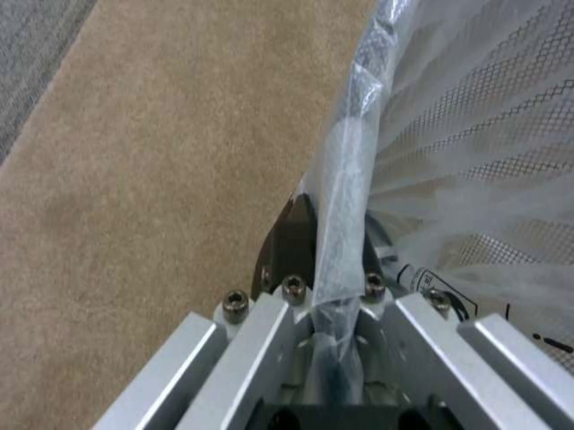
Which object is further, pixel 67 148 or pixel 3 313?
pixel 67 148

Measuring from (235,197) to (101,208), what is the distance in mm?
174

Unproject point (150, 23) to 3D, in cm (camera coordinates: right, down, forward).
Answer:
(-23.0, -24.7, 48.7)

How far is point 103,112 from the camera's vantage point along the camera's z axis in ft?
1.378

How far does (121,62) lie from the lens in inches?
17.79

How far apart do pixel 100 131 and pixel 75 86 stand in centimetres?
7.3

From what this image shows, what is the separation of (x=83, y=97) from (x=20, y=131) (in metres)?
0.085

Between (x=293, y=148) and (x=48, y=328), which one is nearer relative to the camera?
(x=48, y=328)

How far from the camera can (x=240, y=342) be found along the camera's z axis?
0.248 feet

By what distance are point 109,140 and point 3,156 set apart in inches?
5.03

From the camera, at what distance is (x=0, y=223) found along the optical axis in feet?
1.148

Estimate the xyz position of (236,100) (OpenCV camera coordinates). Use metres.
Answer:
(-0.081, -0.143, 0.469)

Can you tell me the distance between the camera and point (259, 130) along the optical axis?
1.506 feet

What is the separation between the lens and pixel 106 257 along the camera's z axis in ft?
1.178

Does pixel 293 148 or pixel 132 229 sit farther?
pixel 293 148

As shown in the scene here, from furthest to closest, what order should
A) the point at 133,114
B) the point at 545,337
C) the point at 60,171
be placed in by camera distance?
the point at 133,114, the point at 60,171, the point at 545,337

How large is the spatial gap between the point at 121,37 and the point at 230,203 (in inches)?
11.24

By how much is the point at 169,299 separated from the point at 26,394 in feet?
0.507

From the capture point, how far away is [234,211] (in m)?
0.410

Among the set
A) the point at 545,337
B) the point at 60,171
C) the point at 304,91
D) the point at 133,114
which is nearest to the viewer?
the point at 545,337

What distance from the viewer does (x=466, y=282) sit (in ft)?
0.783

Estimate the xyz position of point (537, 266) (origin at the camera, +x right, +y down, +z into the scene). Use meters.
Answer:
(0.170, 0.025, 0.195)

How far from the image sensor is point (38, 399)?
0.303 m
